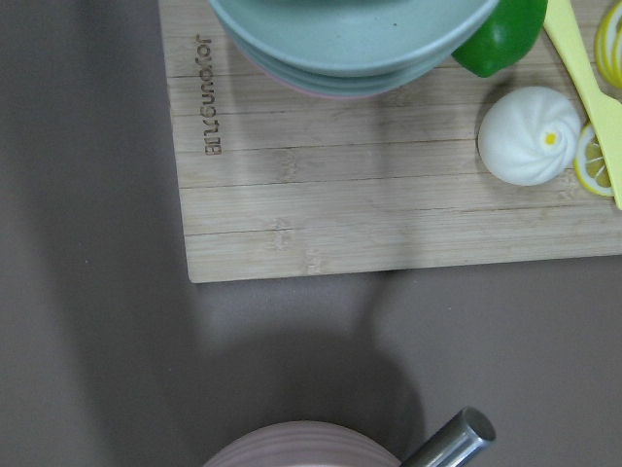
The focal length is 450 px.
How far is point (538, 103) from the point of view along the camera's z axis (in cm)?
26.2

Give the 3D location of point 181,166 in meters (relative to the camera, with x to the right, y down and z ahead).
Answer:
(-0.083, -0.041, 0.284)

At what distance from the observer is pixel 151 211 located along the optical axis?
0.996ft

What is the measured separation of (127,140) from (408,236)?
0.645 ft

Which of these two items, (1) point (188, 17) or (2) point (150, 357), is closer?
(1) point (188, 17)

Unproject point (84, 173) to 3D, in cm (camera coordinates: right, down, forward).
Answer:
(-15.0, -3.8, 29.6)

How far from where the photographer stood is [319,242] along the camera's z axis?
300 millimetres

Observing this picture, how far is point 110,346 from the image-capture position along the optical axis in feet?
1.052

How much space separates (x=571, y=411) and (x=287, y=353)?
0.233 meters

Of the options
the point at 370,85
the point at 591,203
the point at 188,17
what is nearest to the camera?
the point at 370,85

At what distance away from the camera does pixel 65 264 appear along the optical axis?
307 mm

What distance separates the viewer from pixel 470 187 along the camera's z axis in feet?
0.984

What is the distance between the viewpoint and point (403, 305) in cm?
33.0

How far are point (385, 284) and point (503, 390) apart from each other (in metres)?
0.131

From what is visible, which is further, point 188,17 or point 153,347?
point 153,347

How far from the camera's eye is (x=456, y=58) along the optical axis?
0.858 ft

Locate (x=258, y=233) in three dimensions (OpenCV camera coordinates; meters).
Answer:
(-0.036, 0.001, 0.296)

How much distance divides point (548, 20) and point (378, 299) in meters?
0.209

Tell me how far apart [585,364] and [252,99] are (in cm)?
32.0

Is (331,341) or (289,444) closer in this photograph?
(289,444)

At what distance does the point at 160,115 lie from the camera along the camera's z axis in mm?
292

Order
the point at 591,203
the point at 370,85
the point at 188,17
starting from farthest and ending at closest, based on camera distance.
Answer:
the point at 591,203, the point at 188,17, the point at 370,85

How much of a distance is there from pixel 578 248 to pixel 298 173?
0.203 metres
